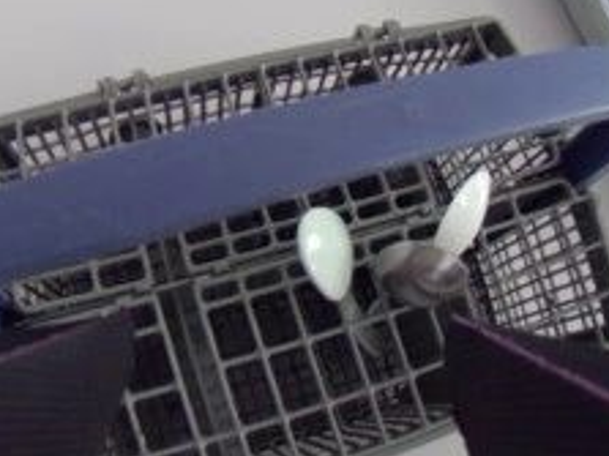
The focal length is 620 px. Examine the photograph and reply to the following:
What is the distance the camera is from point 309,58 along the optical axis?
224 millimetres

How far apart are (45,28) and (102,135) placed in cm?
18.2

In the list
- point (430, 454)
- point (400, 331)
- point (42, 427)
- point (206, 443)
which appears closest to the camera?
point (42, 427)

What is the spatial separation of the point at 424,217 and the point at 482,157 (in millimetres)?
33

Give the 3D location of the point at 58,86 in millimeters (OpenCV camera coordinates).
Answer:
(-143, -80, 333)

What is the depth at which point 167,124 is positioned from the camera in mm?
212

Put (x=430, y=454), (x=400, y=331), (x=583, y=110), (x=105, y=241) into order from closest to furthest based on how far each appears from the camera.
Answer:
1. (x=105, y=241)
2. (x=583, y=110)
3. (x=400, y=331)
4. (x=430, y=454)

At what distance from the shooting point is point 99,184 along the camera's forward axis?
4.04 inches

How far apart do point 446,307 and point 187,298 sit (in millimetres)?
87

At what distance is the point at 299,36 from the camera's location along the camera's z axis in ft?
1.201

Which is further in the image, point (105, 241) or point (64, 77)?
point (64, 77)

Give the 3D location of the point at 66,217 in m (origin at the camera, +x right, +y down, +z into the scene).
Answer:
(-0.041, -0.001, 0.101)

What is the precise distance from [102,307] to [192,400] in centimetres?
4.1

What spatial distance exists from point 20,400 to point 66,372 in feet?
0.046

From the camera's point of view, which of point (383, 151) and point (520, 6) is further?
point (520, 6)

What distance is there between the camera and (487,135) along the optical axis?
4.54 inches

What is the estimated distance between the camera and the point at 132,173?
103 mm

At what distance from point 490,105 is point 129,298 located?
12.7 centimetres

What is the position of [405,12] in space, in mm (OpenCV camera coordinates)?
(66, -140, 383)

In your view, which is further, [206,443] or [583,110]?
[206,443]

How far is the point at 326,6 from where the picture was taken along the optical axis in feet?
1.230

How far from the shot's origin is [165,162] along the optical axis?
10.4 centimetres

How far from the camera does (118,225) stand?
0.333ft
